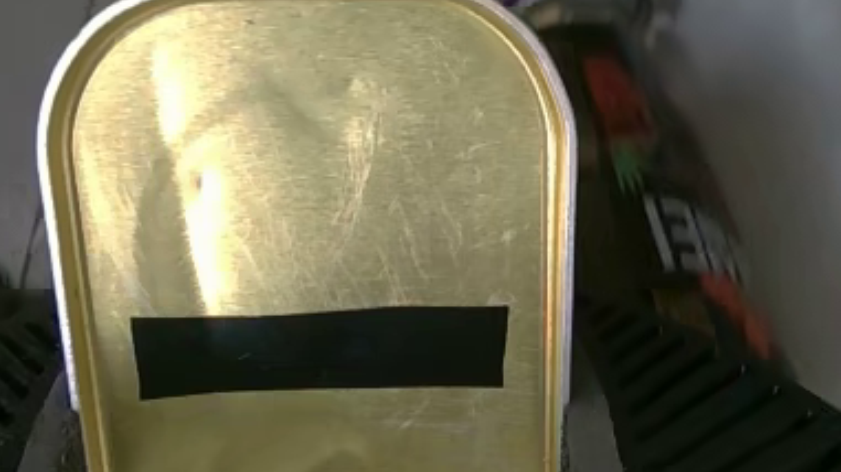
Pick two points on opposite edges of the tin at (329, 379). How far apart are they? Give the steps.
Actual size: about 5.3 cm
Opposite edges: (69, 379), (566, 379)
Apparent size = 566 - 69 = 497 px
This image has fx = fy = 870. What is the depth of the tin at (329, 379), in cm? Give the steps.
Depth = focal length * actual size / apparent size = 870 * 5.3 / 497 = 9.3 cm
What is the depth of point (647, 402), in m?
0.091
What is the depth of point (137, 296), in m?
0.092
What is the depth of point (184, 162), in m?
0.090
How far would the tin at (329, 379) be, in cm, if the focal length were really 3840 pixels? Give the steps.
Depth = focal length * actual size / apparent size = 3840 * 5.3 / 497 = 40.9 cm
